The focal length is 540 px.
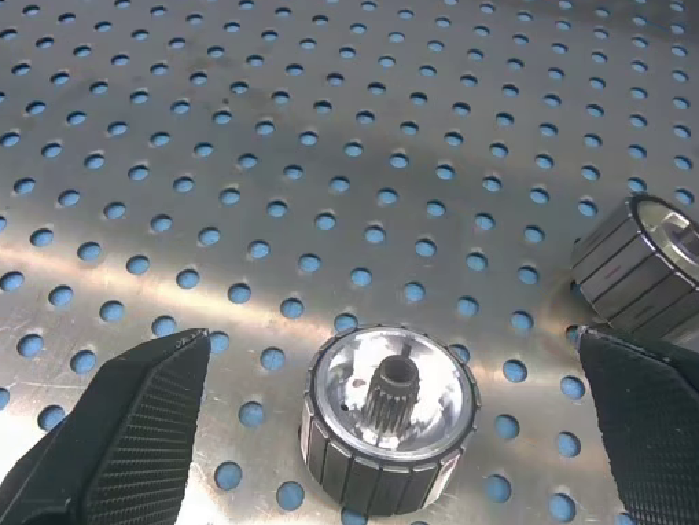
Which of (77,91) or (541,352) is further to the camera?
(77,91)

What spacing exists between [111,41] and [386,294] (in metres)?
0.16

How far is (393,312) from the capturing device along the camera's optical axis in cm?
16.6

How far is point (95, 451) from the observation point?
60 mm

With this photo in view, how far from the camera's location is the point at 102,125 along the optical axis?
0.20 metres

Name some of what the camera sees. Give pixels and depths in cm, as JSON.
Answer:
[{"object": "upright metal roller", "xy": [389, 418], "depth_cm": 11.5}]

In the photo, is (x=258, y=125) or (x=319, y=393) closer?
(x=319, y=393)

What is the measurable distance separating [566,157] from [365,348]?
0.422ft

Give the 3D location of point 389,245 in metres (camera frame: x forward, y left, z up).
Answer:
(0.180, -0.013, 0.006)

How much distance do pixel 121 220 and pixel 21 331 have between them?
4.5cm

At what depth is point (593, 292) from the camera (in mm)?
158

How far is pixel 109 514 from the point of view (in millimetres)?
60

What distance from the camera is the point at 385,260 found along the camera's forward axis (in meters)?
0.18

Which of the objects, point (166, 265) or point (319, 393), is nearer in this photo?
point (319, 393)

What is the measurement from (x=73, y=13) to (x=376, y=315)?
7.37 inches

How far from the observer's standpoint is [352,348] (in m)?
0.13

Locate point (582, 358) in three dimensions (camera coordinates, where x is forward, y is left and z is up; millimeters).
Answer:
(105, -45, -18)

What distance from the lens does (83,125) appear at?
7.66 inches
